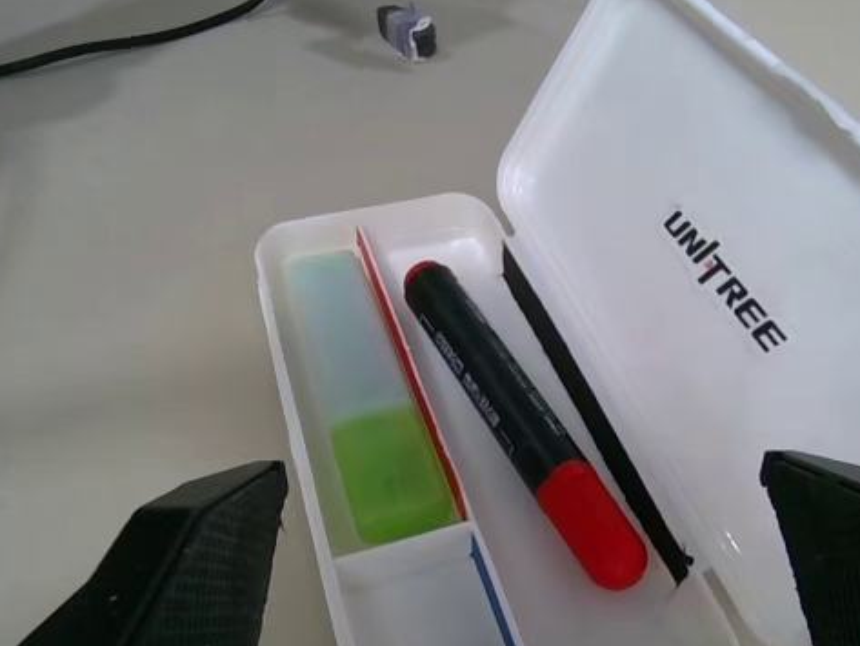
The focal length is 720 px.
Set the gripper width for the red marker at (x=517, y=419): how wide is it? (in inches) 0.7 inches.
